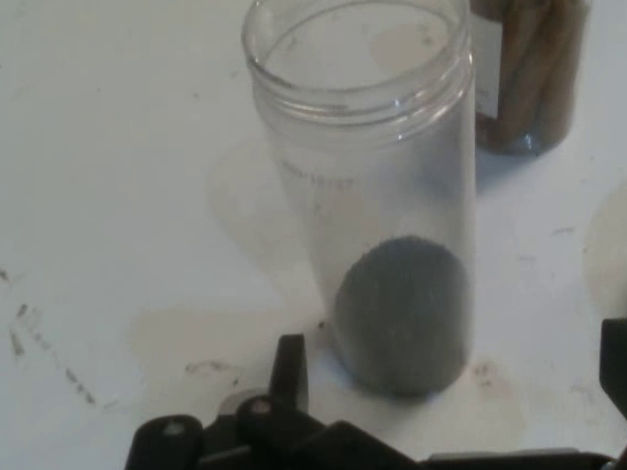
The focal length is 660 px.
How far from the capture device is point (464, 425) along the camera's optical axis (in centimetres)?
28.1

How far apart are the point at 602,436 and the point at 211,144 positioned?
267 millimetres

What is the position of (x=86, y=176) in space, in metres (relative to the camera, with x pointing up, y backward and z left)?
(0.036, -0.414, 0.139)

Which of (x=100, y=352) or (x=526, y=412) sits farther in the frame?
(x=100, y=352)

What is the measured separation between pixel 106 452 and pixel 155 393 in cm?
3.2

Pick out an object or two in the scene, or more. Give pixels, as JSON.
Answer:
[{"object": "clear jar", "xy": [375, 192]}]

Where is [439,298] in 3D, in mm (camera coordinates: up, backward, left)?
(-23, -238, -45)

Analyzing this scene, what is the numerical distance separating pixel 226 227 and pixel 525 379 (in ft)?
0.575

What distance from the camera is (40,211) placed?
0.402 metres

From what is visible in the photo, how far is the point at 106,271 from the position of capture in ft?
1.200

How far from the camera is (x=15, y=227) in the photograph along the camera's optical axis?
39.8 cm

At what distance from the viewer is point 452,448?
277mm

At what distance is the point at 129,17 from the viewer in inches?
20.10

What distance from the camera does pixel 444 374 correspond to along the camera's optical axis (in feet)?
0.932

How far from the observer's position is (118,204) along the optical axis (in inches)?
15.55

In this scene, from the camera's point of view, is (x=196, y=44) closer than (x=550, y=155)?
No

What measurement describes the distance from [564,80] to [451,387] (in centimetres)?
16.4
